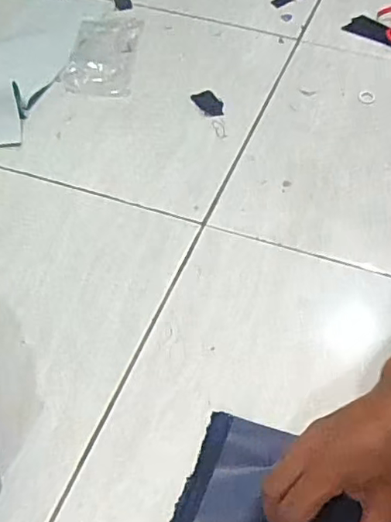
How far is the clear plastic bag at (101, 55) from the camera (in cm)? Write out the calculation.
Endpoints: (112, 13), (112, 97)
Actual size: about 12.2 cm
Size in the image = 97 - 13 = 84 px
Focal length: about 550 px
Distance = focal length * actual size / size in the image = 550 * 12.2 / 84 = 79.9 cm
